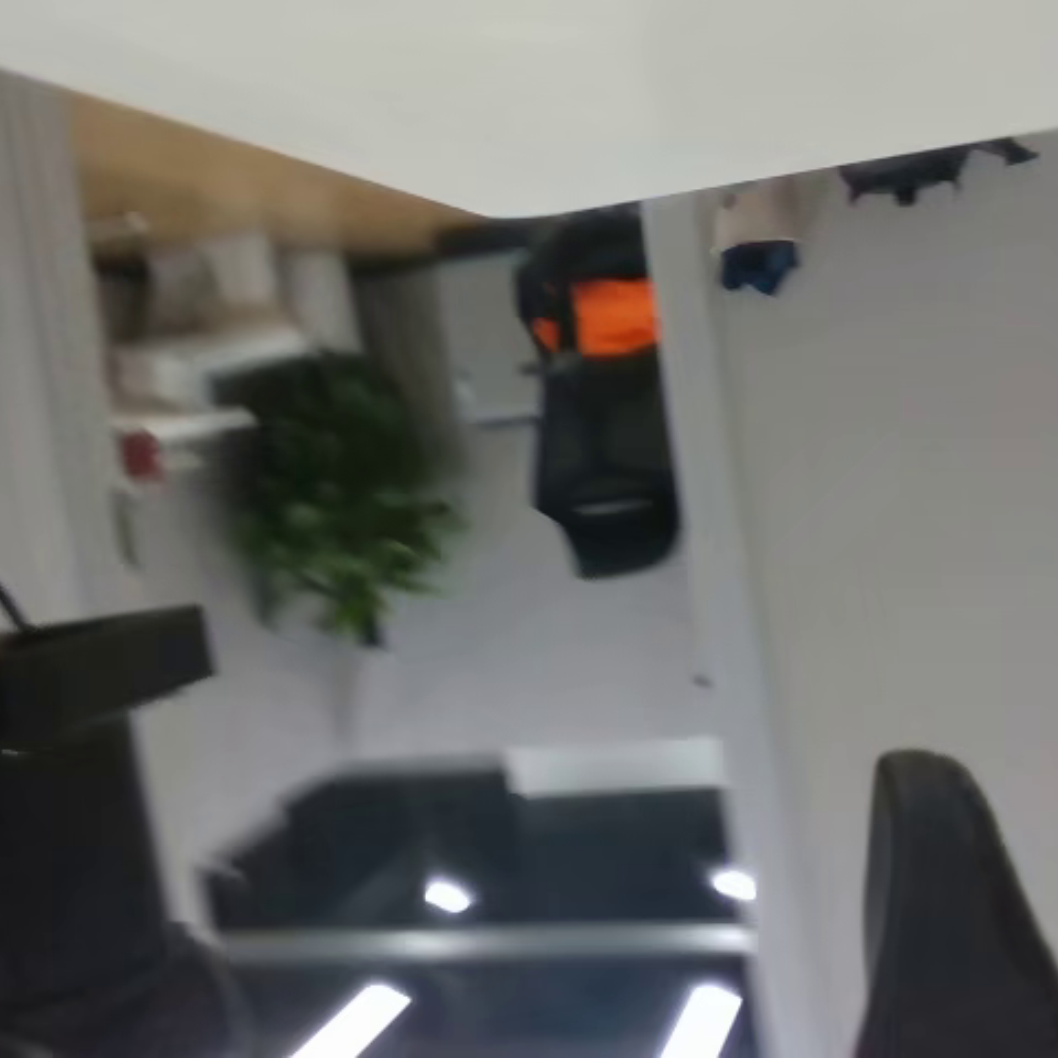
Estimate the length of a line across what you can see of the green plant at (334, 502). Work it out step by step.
Real span ~ 71.1 cm
Endpoints: (240, 531), (436, 472)
Span in the image = sqrt((436 - 240)**2 + (531 - 472)**2) = 205 px
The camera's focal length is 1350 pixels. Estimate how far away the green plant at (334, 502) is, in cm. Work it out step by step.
Depth = focal length * real span / span in the image = 1350 * 71.1 / 205 = 468.2 cm
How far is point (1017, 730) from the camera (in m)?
1.415
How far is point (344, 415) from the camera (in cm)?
443.8
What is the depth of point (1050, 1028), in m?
0.083
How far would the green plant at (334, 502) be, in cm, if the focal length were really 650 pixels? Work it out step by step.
Depth = focal length * real span / span in the image = 650 * 71.1 / 205 = 225.4 cm
